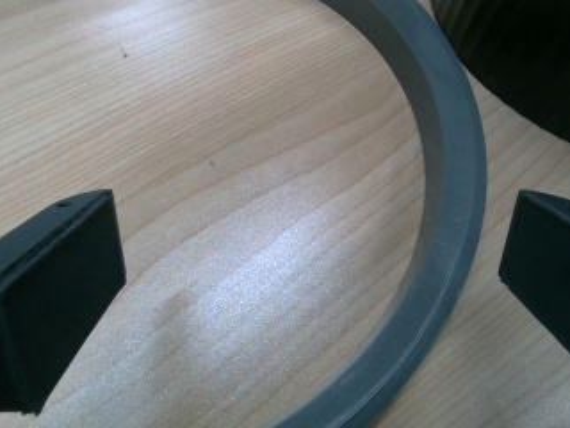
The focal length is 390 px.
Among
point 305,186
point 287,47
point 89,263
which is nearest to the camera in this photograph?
point 89,263

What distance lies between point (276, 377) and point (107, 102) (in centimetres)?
12.6

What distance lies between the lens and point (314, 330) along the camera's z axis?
123mm

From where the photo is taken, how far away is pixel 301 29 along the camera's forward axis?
184 mm

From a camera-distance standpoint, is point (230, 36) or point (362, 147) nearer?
point (362, 147)

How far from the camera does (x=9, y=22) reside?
17.8 cm

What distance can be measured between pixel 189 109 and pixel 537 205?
129 millimetres

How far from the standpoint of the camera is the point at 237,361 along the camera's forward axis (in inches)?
4.66

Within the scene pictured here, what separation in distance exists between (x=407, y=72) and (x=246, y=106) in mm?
70

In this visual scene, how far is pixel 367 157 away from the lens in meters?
0.152

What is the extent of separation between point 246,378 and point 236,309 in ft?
0.070

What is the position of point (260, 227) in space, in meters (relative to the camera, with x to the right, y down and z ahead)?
(-0.008, 0.005, 0.138)

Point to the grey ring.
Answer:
[437, 241]

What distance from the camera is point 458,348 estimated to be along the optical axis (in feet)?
0.399

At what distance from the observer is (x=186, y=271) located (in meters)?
0.130

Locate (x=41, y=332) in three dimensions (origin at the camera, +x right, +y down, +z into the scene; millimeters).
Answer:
(-40, 19, 64)

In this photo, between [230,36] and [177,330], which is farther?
[230,36]

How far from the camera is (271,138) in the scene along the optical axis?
155 millimetres
